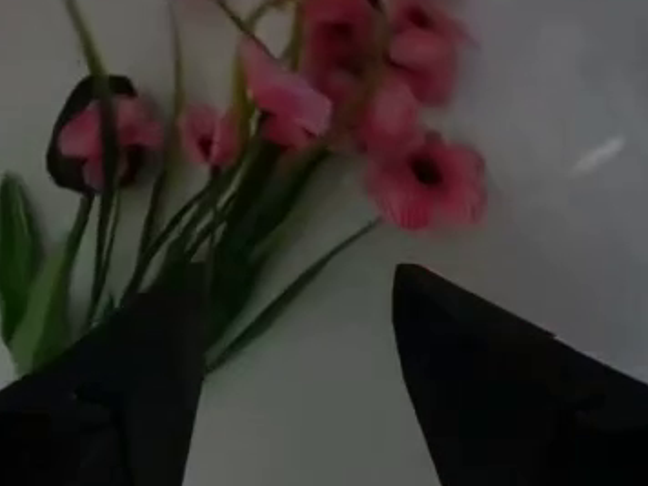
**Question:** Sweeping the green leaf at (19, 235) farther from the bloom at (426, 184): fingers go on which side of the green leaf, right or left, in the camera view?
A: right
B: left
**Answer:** A

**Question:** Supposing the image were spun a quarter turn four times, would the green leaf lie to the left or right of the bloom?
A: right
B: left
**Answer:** B

